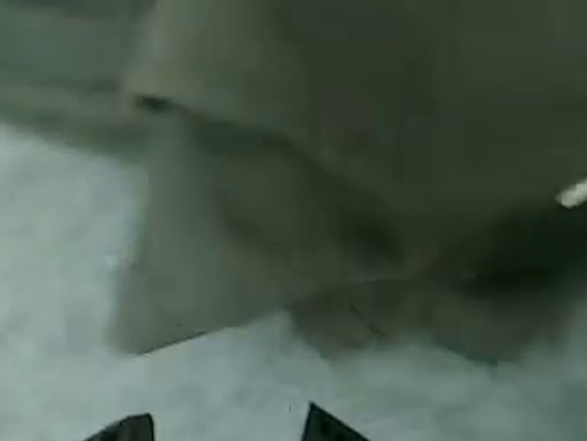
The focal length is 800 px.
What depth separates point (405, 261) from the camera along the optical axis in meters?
0.218

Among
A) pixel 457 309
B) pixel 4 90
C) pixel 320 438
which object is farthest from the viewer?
pixel 4 90

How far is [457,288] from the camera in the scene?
0.223 meters

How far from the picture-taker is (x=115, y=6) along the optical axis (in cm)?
24.2

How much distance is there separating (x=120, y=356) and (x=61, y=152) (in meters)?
0.064

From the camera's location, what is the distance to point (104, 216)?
23.6cm

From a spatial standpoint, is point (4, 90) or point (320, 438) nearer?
point (320, 438)

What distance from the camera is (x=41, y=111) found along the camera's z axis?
0.241 metres

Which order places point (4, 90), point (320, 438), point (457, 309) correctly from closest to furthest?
point (320, 438) < point (457, 309) < point (4, 90)

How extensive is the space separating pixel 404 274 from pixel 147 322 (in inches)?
2.95

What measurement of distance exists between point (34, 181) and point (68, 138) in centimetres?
1.7

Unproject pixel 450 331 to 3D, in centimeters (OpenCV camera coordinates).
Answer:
(4.2, 3.0, 22.1)

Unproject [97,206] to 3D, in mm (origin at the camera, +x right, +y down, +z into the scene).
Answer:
(-58, -5, 237)

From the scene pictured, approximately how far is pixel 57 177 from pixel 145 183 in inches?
1.09

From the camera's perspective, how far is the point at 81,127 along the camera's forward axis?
9.44 inches

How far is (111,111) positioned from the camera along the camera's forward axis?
239 millimetres

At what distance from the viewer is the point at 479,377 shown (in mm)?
225

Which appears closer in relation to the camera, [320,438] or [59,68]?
[320,438]

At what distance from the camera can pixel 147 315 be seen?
0.764 feet

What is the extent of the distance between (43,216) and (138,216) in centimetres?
3.0

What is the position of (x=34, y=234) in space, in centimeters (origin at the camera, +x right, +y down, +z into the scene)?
(-7.8, 0.4, 23.8)

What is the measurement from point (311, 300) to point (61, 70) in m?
0.102
